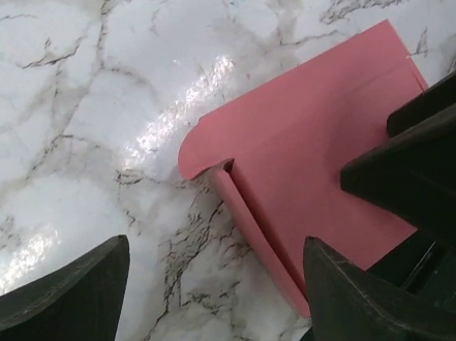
**Question:** Tell me the distance from the viewpoint to the pink card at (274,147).
A: 36.9 cm
B: 18.9 cm
**Answer:** B

**Question:** Which way is the pink card from the gripper, left or right?
A: left
B: right
**Answer:** B

